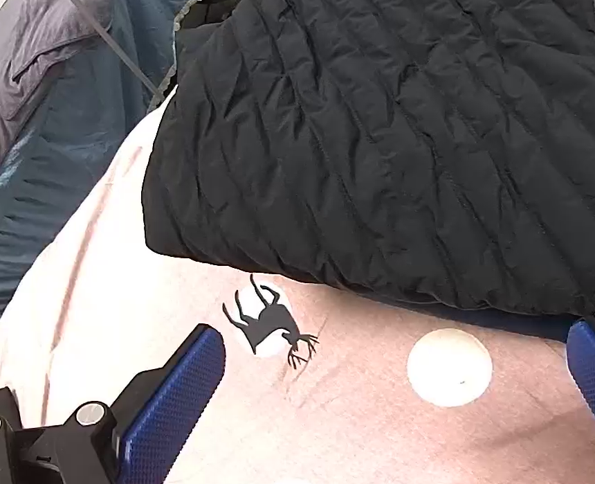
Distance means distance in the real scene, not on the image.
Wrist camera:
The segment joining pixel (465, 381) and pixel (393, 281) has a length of 0.180 meters.
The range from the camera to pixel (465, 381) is 0.332 meters.
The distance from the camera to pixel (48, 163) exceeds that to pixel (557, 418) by 0.687 meters.
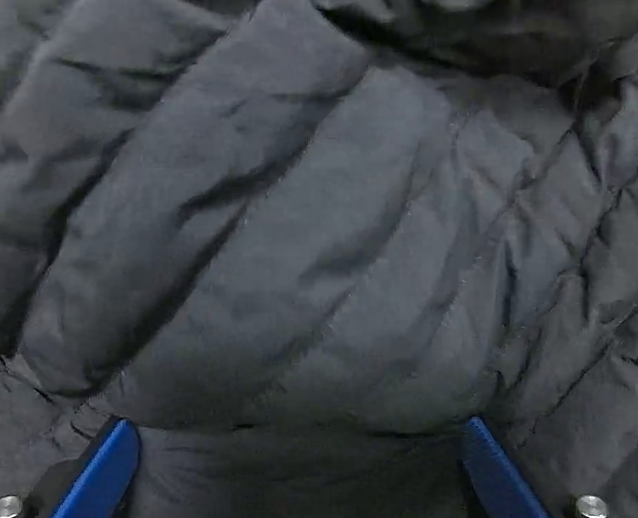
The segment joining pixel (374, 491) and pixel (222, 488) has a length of 0.039 meters.
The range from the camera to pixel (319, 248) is 0.084 meters.
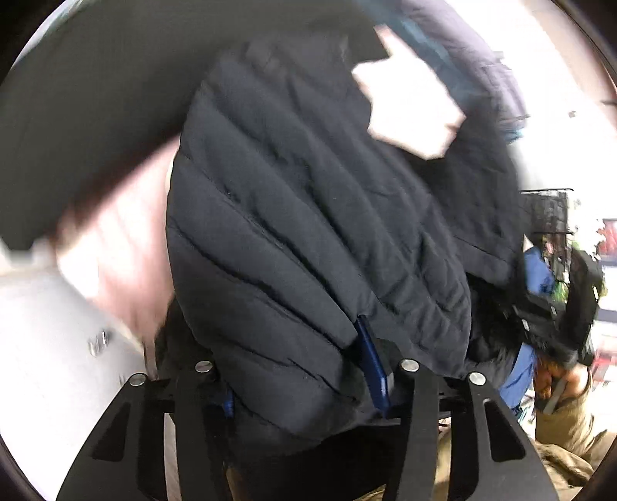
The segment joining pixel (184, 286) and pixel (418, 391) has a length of 0.101 meters.
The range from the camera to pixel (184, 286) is 0.094 meters.
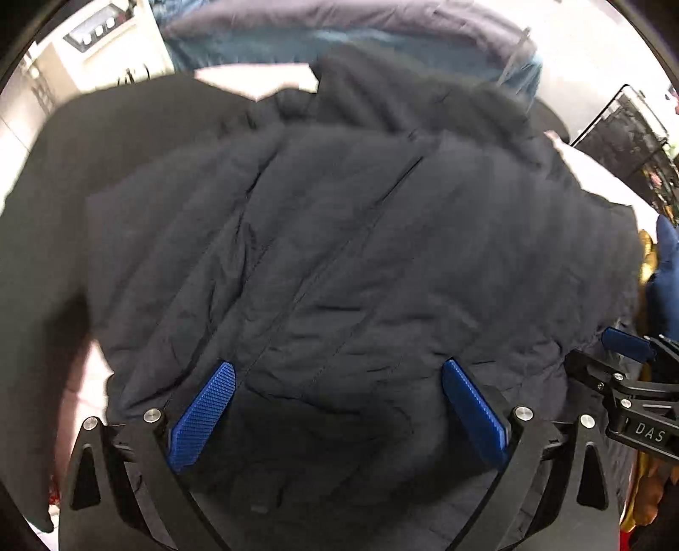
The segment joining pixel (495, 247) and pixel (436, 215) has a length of 0.034 meters.
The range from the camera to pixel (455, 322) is 0.113 meters.
